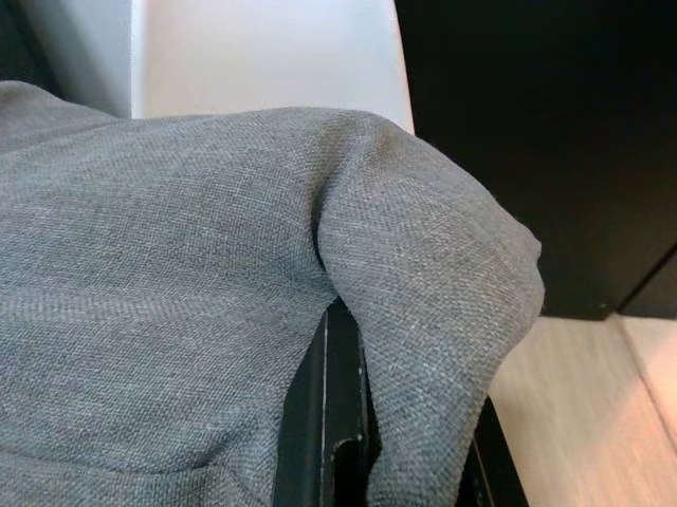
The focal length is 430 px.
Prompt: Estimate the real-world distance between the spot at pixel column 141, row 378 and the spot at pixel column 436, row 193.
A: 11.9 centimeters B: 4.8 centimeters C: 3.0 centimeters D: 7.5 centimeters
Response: D

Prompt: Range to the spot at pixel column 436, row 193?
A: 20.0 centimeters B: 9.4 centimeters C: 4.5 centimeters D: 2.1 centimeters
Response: B

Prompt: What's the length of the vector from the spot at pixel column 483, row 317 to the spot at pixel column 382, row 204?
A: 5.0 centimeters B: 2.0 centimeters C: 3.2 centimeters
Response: C

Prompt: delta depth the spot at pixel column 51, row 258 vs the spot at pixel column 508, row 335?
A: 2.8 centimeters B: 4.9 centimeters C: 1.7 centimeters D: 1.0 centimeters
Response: A

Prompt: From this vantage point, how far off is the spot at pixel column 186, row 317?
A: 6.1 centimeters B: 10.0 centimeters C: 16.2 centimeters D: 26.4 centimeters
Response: B

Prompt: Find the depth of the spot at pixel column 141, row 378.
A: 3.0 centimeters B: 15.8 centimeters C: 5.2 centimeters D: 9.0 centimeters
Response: D

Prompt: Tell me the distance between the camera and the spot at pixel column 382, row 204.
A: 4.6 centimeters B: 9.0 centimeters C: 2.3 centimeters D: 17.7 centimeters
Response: B

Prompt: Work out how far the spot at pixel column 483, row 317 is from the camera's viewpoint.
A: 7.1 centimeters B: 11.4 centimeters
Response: A

